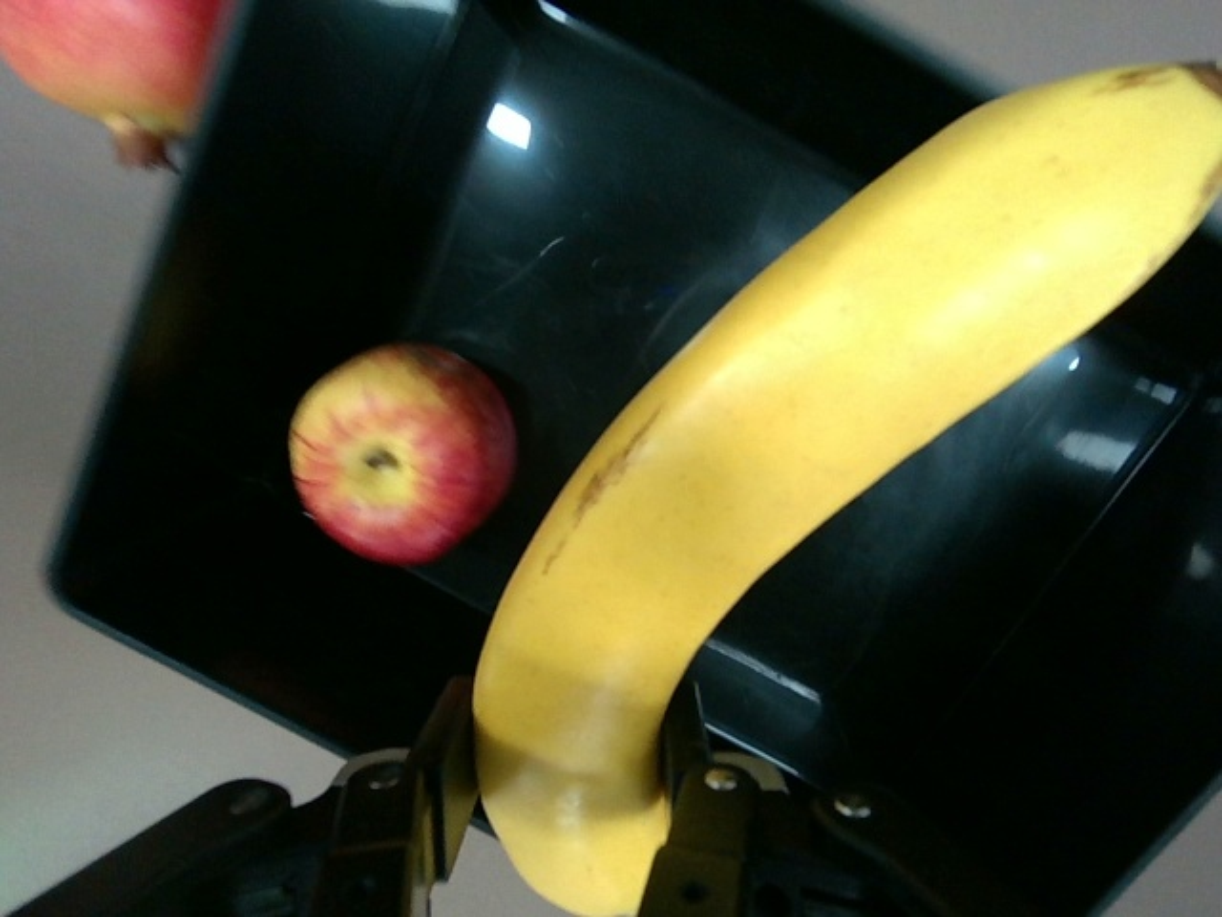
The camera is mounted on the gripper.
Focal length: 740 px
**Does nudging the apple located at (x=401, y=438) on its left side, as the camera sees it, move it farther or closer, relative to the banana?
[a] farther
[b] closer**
b

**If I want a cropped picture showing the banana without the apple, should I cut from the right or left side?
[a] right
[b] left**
b

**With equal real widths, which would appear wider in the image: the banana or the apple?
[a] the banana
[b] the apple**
a

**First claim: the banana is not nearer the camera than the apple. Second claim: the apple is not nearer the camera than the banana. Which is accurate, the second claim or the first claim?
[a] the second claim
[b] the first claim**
a

